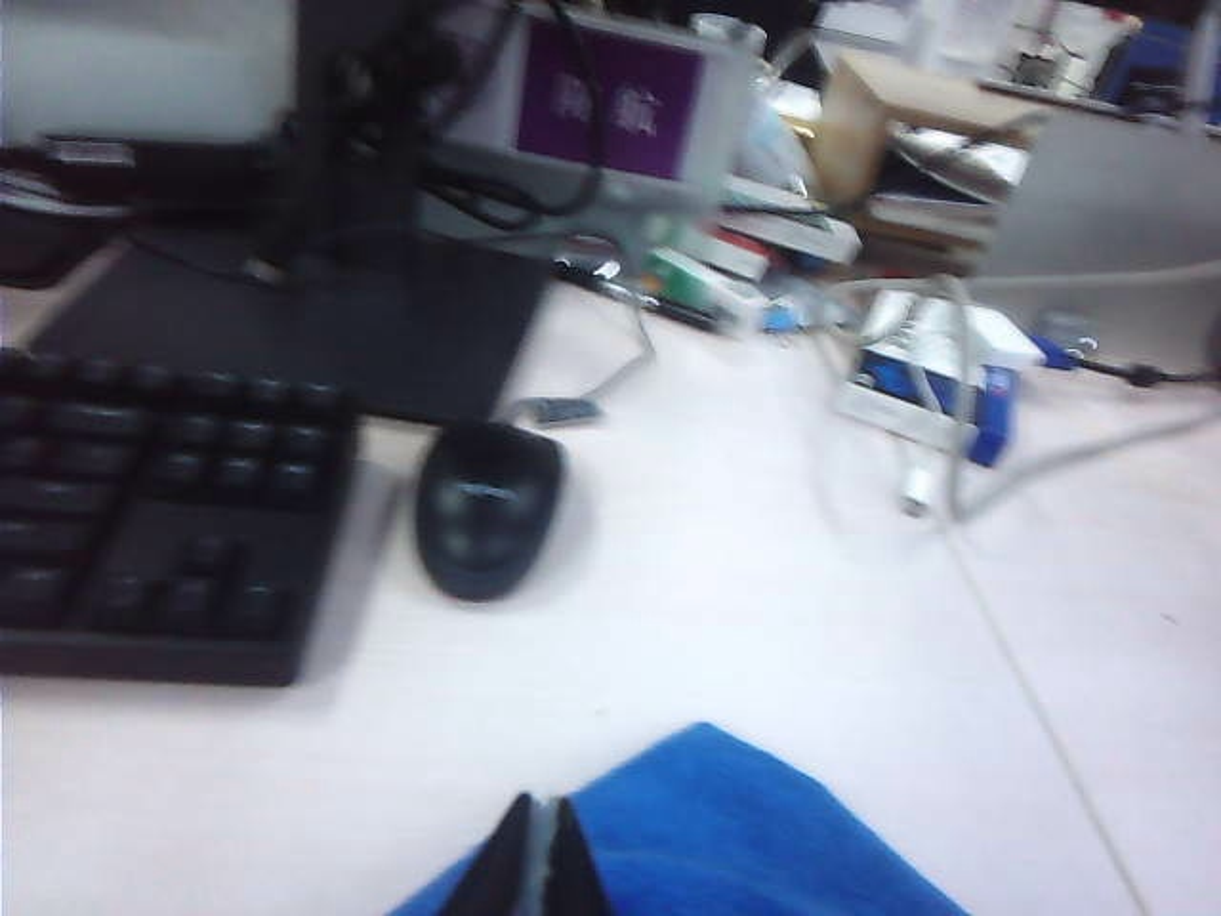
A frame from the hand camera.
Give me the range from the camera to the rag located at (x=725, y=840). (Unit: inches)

roughly 9.4 inches

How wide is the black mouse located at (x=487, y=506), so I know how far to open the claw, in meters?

roughly 0.054 meters

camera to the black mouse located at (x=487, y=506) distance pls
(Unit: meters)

roughly 0.337 meters

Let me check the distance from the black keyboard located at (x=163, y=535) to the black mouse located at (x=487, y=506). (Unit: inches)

roughly 4.4 inches

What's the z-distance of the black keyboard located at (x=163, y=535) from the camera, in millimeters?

roughly 300 millimeters

